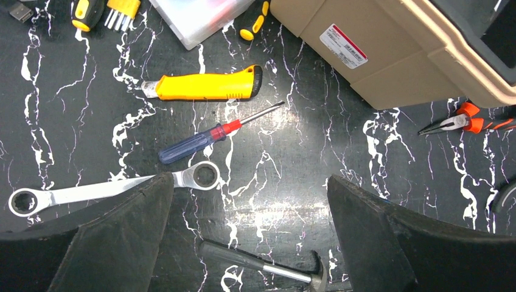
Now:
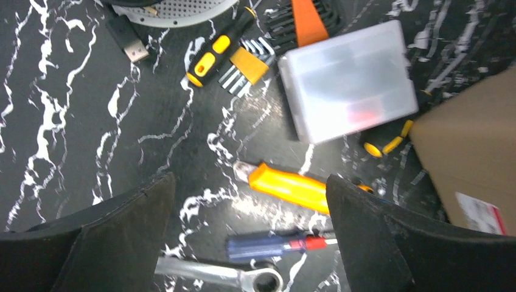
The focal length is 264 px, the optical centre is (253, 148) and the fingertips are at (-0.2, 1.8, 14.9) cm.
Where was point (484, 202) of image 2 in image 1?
[329, 27]
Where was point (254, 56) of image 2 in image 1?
out of view
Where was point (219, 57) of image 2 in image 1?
[92, 0]
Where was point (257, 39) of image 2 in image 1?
out of view
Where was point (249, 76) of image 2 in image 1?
[126, 11]
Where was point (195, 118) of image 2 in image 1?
[97, 60]
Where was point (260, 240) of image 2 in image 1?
[185, 140]
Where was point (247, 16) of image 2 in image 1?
out of view
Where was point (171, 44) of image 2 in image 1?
[57, 8]
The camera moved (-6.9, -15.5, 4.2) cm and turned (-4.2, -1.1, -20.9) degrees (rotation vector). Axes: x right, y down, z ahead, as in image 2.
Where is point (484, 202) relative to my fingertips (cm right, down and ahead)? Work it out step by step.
In image 1: (329, 27)
Lens distortion: small
Without the rotation = (329, 27) rotated by (4.2, 1.1, 20.9) degrees = (380, 40)
Disparity in y = 40 - 202 = -162 px
Pixels from centre = 40 - 148 = -108 px
Depth = (focal length * move down - pixels from centre * move ahead) / disparity = (264 * (-15.5) - (-108) * 4.2) / (-162) = (-4092 - (-453.6)) / (-162) = -3638.4 / (-162) = 22.5 cm
Right of the camera: about 20.0 cm
Down from the camera: about 4.6 cm
Offset = (right, down, depth) - fingertips = (20.0, 4.6, 22.5) - (-0.2, 1.8, 14.9) = (20.2, 2.8, 7.6) cm
Would closing now pinch that exact spot? no
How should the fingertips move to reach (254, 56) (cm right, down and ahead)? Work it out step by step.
In image 1: out of view, so can't triangulate
Estimated depth: about 25.2 cm
Right of the camera = (x - centre x) * depth / focal length = (254 - 253) * 25.2 / 264 = 0.1 cm
Down from the camera = (y - centre y) * depth / focal length = (56 - 148) * 25.2 / 264 = -8.8 cm
Offset = (right, down, depth) - fingertips = (0.1, -8.8, 25.2) - (-0.2, 1.8, 14.9) = (0.3, -10.6, 10.3) cm
Would closing now pinch that exact spot? no
